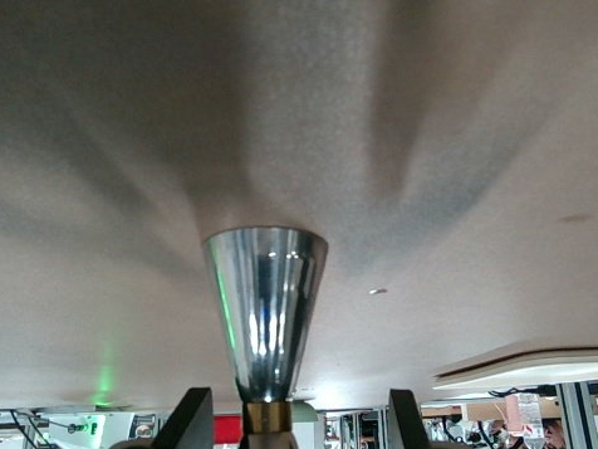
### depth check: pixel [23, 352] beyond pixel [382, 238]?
yep

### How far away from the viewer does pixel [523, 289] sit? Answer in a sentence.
The distance between the lens and pixel [523, 289] is 22.0 cm.

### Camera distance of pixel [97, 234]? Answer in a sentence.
From the lens, pixel [97, 234] is about 14.7 cm away.

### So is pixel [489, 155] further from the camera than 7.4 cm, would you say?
yep

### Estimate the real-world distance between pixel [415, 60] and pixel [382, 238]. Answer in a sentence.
As the crow flies, pixel [415, 60] to pixel [382, 238] is 8.1 cm.

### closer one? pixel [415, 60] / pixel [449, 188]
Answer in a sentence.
Comparing pixel [415, 60] with pixel [449, 188], the nearer to the camera is pixel [415, 60].

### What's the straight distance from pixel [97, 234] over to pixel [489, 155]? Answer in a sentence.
A straight line from pixel [97, 234] to pixel [489, 155] would be 11.1 cm long.

